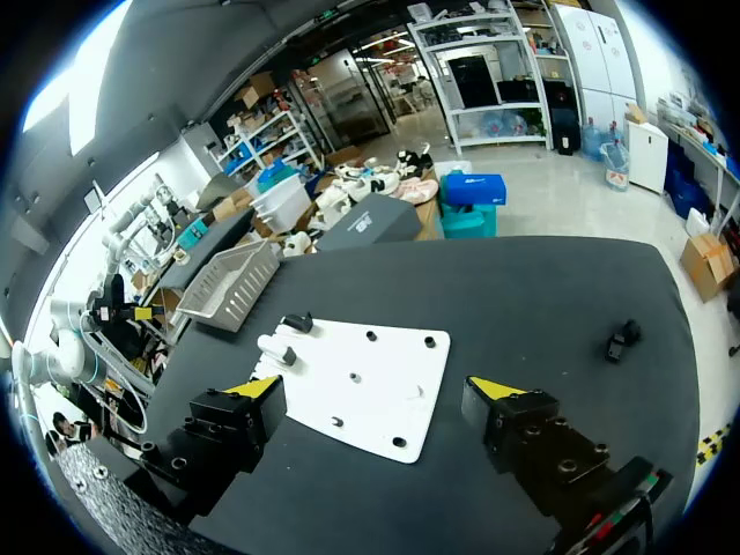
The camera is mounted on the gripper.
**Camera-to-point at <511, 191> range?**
About 1.711 meters.

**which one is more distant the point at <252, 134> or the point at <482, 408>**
The point at <252, 134>.

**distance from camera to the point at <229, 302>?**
About 0.464 meters.

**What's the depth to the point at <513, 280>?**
About 0.298 meters.

